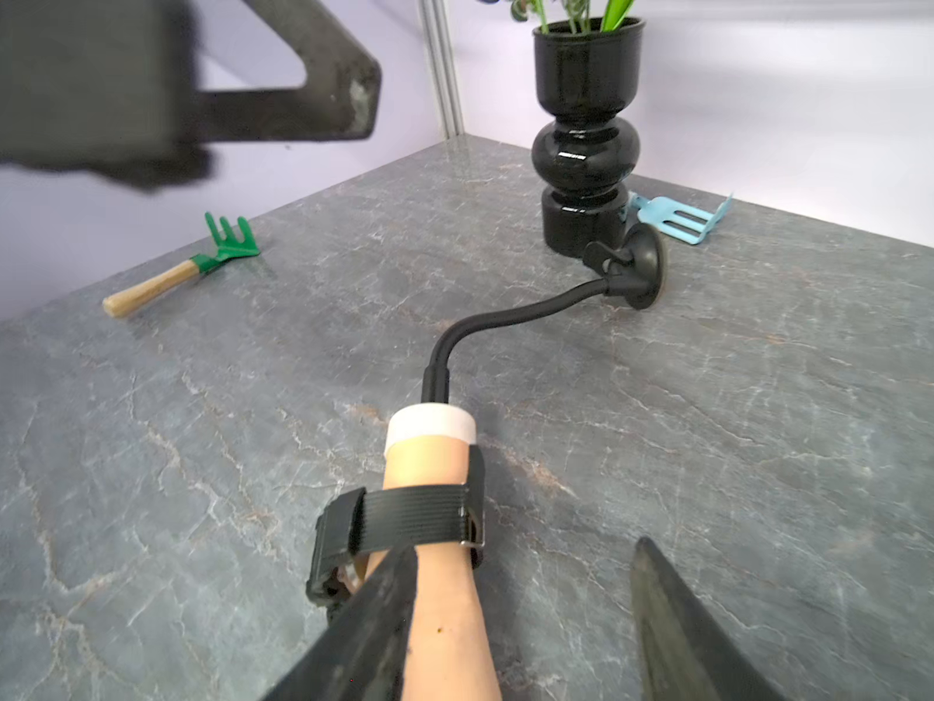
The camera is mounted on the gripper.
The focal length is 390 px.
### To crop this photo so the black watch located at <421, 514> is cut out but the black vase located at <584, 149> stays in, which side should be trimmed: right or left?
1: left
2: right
1

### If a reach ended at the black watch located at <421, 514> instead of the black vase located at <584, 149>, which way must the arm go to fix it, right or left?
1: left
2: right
2

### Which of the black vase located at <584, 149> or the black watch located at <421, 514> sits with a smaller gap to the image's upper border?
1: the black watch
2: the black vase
2

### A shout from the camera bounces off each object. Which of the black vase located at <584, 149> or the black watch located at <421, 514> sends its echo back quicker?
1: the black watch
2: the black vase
1

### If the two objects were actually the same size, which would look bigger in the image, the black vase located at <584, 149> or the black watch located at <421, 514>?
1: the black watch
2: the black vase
1

